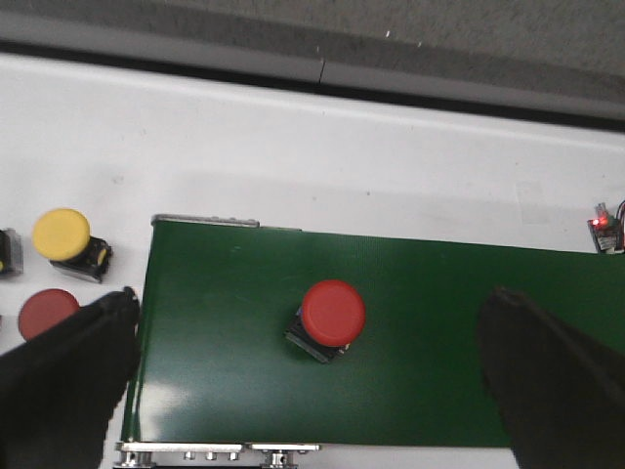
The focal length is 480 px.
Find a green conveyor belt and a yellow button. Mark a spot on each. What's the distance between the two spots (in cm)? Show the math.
Green conveyor belt: pixel (222, 378), depth ≈ 32.0 cm
Yellow button: pixel (62, 234), depth ≈ 33.3 cm
Offset in the image plane ≈ 14.8 cm
Depth offset = 33.3 − 32.0 = 1.3 cm
Straight-line distance = √(offset in the image plane² + depth offset²) = √(14.8² + 1.3²) = 14.9 cm
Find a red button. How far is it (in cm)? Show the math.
Pixel: (333, 307)
Edges: (333, 280), (333, 346)
Size in the image = 346 − 280 = 66 px
Physical size ≈ 3.6 cm
Depth = focal length × physical size ÷ size in the image = 480 × 3.6 ÷ 66 = 26.2 cm
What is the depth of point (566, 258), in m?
0.391
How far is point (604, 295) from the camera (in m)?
0.385
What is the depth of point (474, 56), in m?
0.433
